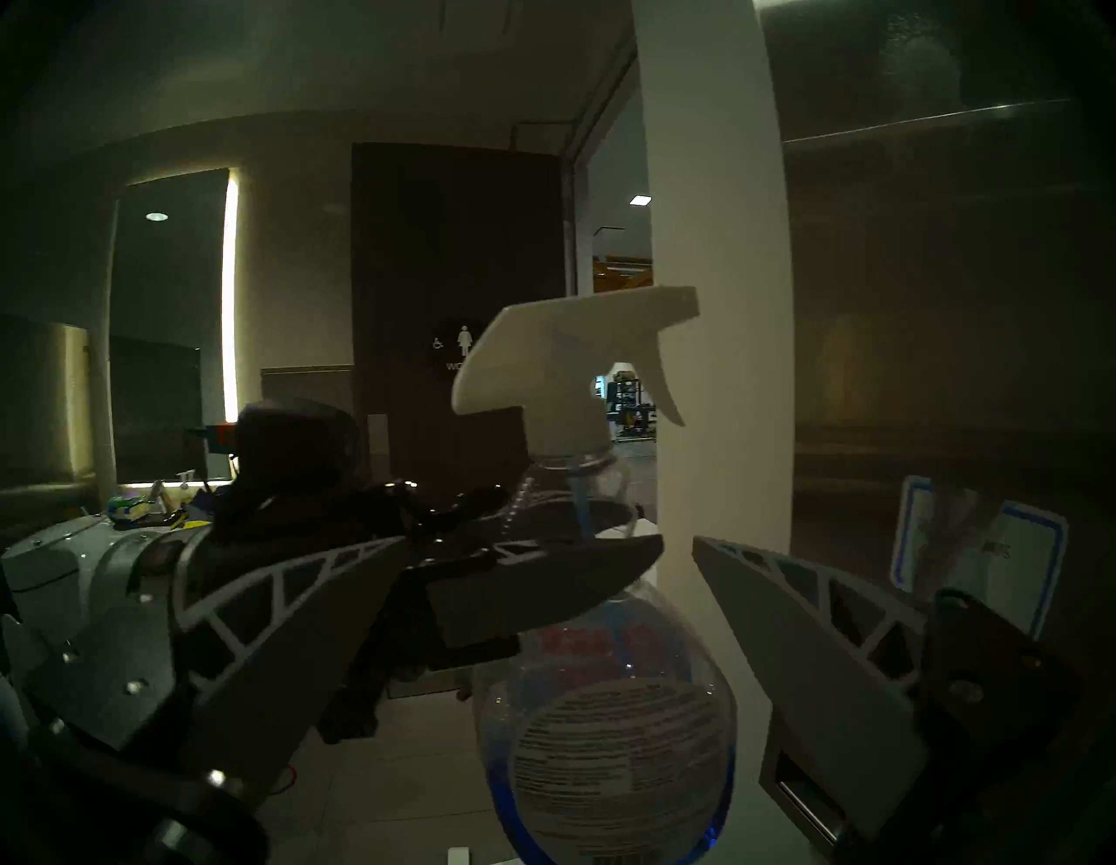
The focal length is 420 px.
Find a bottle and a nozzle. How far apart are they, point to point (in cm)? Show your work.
Bottle: at (617, 724), depth ≈ 14.9 cm
Nozzle: at (573, 350), depth ≈ 15.3 cm
Gap across the image ≈ 14.1 cm
Depth gap = 15.3 - 14.9 = 0.4 cm
Distance = sqrt(gap across the image^2 + depth gap^2) = sqrt(14.1^2 + 0.4^2) = 14.1 cm
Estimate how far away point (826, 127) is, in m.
0.209
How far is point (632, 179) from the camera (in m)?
2.749
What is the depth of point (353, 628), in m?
0.085
